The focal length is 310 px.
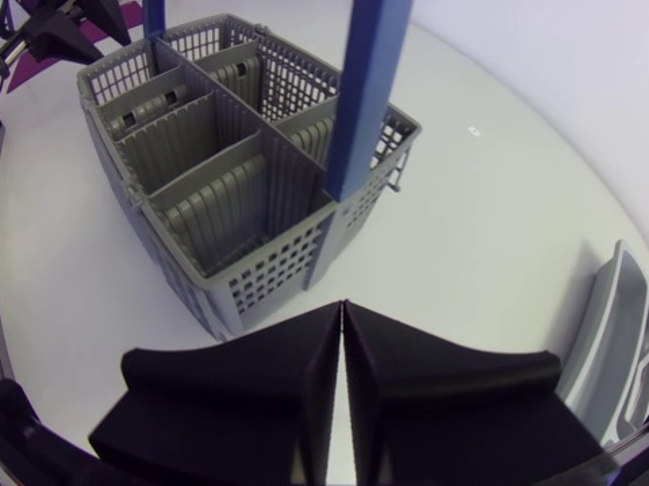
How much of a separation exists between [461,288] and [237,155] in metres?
0.218

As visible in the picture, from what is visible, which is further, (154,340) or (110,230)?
(110,230)

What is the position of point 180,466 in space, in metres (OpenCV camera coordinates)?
(-0.020, 0.030, 0.030)

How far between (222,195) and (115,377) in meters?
0.164

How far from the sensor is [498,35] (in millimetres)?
463

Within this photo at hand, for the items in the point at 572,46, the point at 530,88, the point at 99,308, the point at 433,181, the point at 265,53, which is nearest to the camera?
the point at 99,308

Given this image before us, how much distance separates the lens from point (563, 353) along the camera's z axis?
23.6 cm

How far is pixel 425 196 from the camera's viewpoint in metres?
0.302

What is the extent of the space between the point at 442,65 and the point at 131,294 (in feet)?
1.964

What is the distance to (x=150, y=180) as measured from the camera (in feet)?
0.549

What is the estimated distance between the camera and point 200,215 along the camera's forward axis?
0.144 meters

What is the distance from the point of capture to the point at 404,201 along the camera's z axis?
11.56 inches

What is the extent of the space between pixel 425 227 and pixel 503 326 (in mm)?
123

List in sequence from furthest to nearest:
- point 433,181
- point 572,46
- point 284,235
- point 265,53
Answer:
point 572,46 → point 433,181 → point 265,53 → point 284,235

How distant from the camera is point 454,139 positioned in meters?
0.362

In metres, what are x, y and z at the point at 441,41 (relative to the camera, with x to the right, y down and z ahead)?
(0.263, -0.466, 0.559)

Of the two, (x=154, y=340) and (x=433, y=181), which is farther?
(x=433, y=181)

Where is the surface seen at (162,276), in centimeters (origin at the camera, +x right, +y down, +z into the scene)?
(-12.7, 2.7, 21.8)

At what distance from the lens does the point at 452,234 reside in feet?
0.932

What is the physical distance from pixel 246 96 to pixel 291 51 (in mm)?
55

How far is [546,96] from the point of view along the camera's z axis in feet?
1.494

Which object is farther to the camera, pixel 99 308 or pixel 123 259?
pixel 123 259

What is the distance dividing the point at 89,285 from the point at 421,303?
28.0 cm
